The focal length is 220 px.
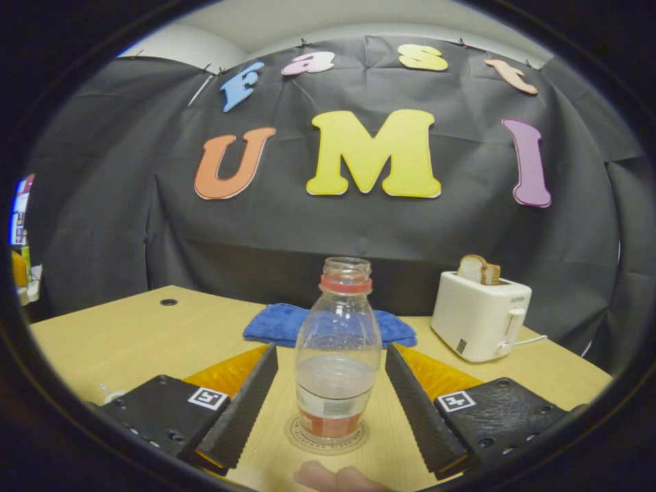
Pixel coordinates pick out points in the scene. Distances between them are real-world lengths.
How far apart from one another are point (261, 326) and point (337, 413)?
1.069 ft

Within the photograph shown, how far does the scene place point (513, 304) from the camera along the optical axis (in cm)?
26.4

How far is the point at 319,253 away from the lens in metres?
0.59

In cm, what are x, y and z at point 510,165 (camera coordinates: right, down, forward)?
(49.6, -25.8, 40.2)

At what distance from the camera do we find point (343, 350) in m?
0.13

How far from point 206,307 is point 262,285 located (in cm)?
19.7

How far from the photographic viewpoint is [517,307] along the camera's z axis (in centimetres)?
26.3

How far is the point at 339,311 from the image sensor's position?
139mm

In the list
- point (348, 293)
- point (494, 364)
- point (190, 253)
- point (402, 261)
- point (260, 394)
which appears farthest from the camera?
point (190, 253)

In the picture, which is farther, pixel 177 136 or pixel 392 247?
pixel 177 136

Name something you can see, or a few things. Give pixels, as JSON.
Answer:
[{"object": "water bottle", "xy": [338, 355]}]

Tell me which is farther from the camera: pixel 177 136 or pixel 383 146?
pixel 177 136

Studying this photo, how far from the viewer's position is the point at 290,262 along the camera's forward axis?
0.62m

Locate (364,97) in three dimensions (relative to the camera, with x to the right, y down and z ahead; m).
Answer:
(0.115, -0.564, 0.565)

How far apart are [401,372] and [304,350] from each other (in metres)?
0.07

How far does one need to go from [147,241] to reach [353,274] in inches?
42.59

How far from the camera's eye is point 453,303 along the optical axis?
0.40 meters

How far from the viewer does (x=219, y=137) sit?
0.75 m
